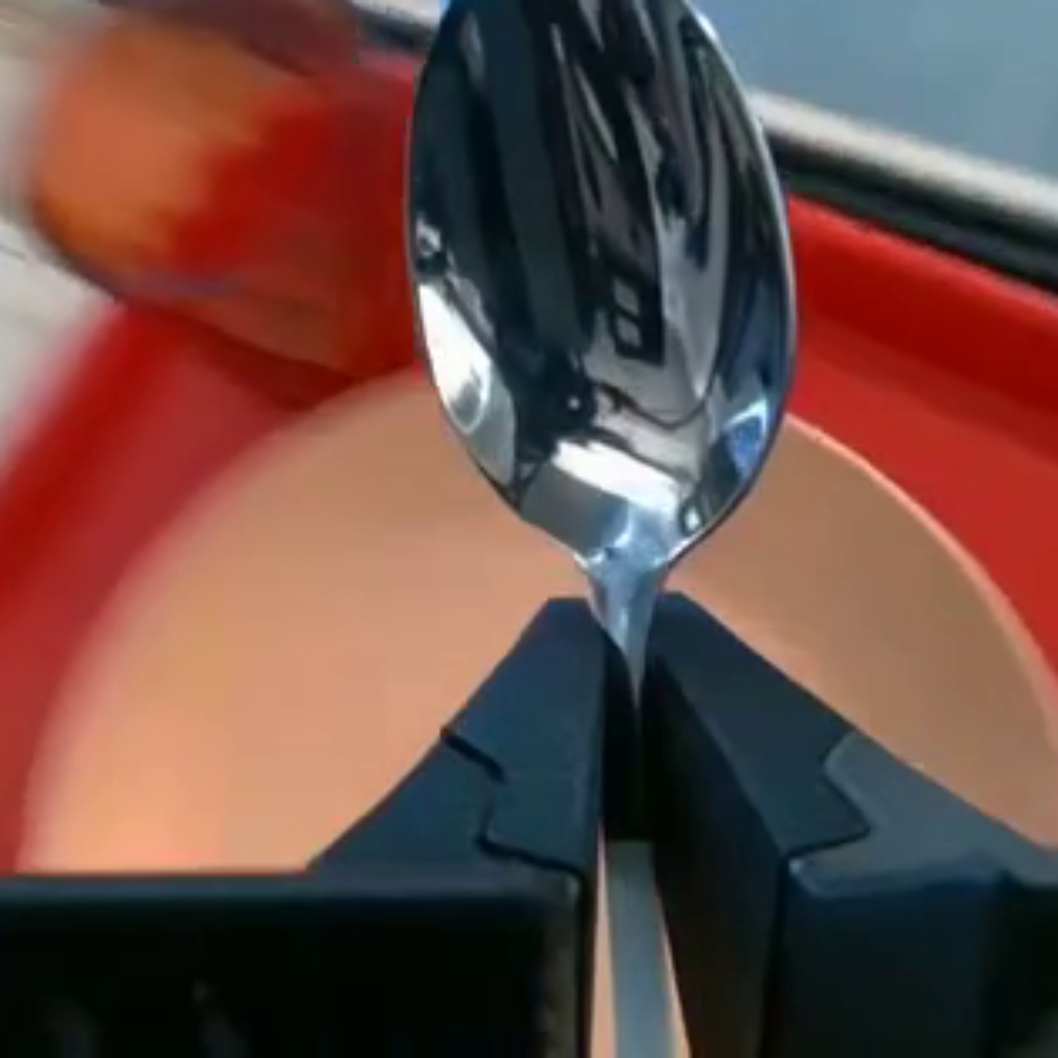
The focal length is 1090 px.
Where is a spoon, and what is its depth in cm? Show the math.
Position in the image: (602, 219)
Opposite edges: (422, 340), (794, 315)
Size in the image = √((794 − 422)² + (340 − 315)²) = 373 px
Real size ≈ 3.7 cm
Depth = focal length × real size ÷ size in the image = 1090 × 3.7 ÷ 373 = 10.8 cm
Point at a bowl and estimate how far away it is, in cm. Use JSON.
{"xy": [260, 656], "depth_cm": 29.5}
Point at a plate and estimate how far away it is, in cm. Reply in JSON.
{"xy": [327, 686], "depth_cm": 30.3}
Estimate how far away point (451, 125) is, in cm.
10.8
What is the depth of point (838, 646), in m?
0.288
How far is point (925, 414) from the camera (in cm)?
31.3
